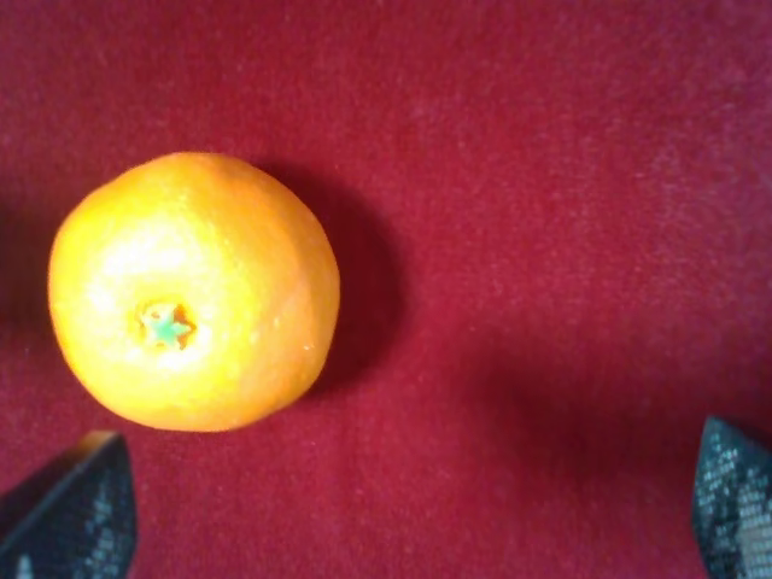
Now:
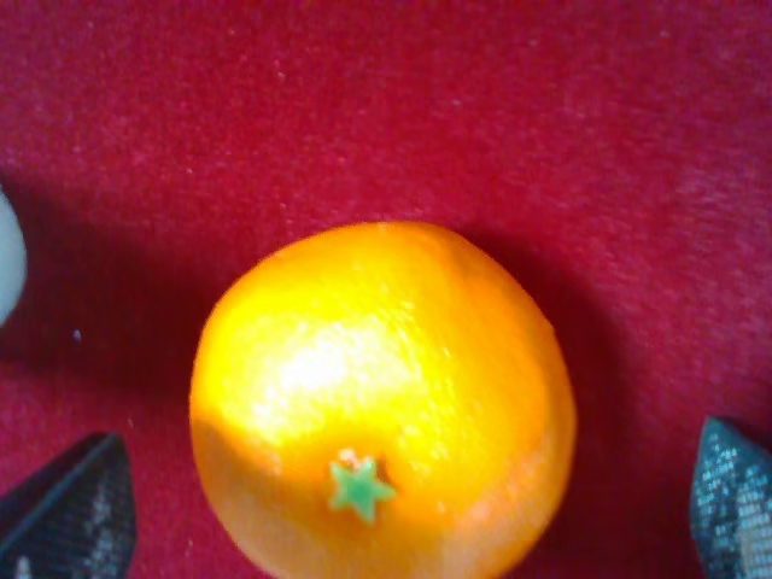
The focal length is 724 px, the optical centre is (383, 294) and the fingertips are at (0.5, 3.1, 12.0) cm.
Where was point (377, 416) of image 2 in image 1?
[169, 276]
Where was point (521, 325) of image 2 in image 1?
[273, 207]
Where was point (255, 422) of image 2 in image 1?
[86, 297]
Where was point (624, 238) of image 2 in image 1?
[379, 156]
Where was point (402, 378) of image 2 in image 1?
[181, 247]
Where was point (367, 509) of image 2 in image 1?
[173, 343]
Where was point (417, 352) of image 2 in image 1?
[190, 228]
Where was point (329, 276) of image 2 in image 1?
[129, 189]
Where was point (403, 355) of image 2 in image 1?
[180, 231]
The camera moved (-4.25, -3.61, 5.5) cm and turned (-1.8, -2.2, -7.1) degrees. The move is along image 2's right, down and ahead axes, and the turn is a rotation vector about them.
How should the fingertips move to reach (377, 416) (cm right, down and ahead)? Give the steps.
Same point in image 1: (169, 276)
Lens distortion: small
With the camera's turn undone = (169, 276) rotated by (1.8, 2.2, 7.1) degrees = (204, 229)
Shift in y = 229 - 416 = -187 px
Pixels from centre = 229 - 294 = -65 px
Depth = (focal length * move down - pixels from centre * move ahead) / shift = (724 * (-3.61) - (-65) * 5.5) / (-187) = (-2613.64 - (-357.5)) / (-187) = -2256.14 / (-187) = 12.1 cm
Right of the camera = (x - centre x) * depth / focal length = (377 - 383) * 12.1 / 724 = -0.1 cm
Down from the camera = (y - centre y) * depth / focal length = (416 - 294) * 12.1 / 724 = 2.0 cm
Offset = (right, down, depth) - fingertips = (-0.1, 2.0, 12.1) - (0.5, 3.1, 12.0) = (-0.6, -1.1, 0.1) cm
Between the fingers? yes
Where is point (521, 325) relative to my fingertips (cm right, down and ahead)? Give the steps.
Same point in image 1: (273, 207)
Lens distortion: small
With the camera's turn undone = (273, 207) rotated by (1.8, 2.2, 7.1) degrees = (314, 173)
Shift in x = 314 - 521 = -207 px
Pixels from centre = 314 - 383 = -69 px
Depth = (focal length * move right - pixels from centre * move ahead) / shift = (724 * (-4.25) - (-69) * 5.5) / (-207) = (-3077 - (-379.5)) / (-207) = -2697.5 / (-207) = 13.0 cm
Right of the camera = (x - centre x) * depth / focal length = (521 - 383) * 13.0 / 724 = 2.5 cm
Down from the camera = (y - centre y) * depth / focal length = (325 - 294) * 13.0 / 724 = 0.6 cm
Offset = (right, down, depth) - fingertips = (2.5, 0.6, 13.0) - (0.5, 3.1, 12.0) = (2.0, -2.5, 1.0) cm
Between the fingers? no
